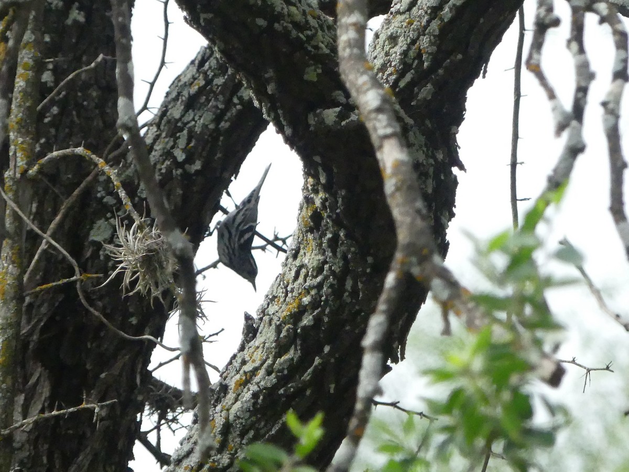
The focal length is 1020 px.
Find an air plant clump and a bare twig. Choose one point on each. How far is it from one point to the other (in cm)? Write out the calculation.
Air plant clump: pixel (142, 259), depth ≈ 95.3 cm
Bare twig: pixel (517, 119), depth ≈ 91.0 cm
Offset across the image ≈ 36.3 cm
Depth offset = 95.3 − 91.0 = 4.3 cm
Straight-line distance = √(offset across the image² + depth offset²) = √(36.3² + 4.3²) = 36.6 cm
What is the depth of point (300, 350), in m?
0.956
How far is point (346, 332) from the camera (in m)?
0.946
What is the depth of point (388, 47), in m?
0.936
